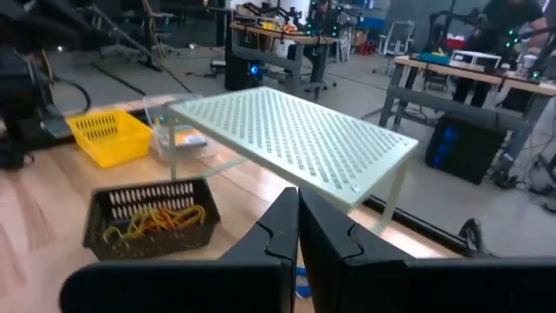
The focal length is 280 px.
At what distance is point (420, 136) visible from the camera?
313.7cm

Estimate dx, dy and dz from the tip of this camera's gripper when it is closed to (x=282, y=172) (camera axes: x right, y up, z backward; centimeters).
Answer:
(-0.4, -0.3, -20.7)

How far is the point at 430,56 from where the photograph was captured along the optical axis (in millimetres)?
2722

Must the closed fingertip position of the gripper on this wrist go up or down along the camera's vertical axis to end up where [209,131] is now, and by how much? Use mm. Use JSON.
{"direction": "up", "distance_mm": 48}

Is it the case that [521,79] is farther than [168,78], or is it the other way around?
[168,78]

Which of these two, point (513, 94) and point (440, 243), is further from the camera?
point (513, 94)

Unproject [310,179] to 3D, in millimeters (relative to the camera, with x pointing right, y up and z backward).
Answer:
(36, -27, -299)

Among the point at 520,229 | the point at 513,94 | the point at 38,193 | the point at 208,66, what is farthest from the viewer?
the point at 208,66

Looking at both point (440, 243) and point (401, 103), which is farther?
point (401, 103)

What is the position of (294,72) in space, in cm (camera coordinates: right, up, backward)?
(21.9, 98.3, -343.0)

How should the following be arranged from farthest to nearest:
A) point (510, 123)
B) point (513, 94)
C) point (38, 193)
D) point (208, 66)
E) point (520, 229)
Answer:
point (208, 66)
point (513, 94)
point (510, 123)
point (520, 229)
point (38, 193)

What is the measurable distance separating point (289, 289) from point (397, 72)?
3154mm

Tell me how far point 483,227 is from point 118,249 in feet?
7.576

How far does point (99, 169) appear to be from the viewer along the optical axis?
0.522m

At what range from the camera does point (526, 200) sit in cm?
230.7

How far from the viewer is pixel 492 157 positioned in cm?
230.8

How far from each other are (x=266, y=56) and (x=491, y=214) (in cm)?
277.7

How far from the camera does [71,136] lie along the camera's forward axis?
0.585 m

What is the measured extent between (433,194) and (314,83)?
2086mm

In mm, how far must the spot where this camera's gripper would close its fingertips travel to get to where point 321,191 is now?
182

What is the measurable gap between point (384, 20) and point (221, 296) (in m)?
6.084

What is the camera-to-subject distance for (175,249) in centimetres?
37.1

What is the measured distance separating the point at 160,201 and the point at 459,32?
361.8 centimetres

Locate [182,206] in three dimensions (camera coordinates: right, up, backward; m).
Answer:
(-0.148, -0.083, -0.445)

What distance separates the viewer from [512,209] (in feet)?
7.108

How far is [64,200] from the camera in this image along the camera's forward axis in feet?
1.439

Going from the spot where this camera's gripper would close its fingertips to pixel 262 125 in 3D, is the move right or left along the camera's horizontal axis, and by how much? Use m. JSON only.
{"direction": "left", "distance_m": 0.031}
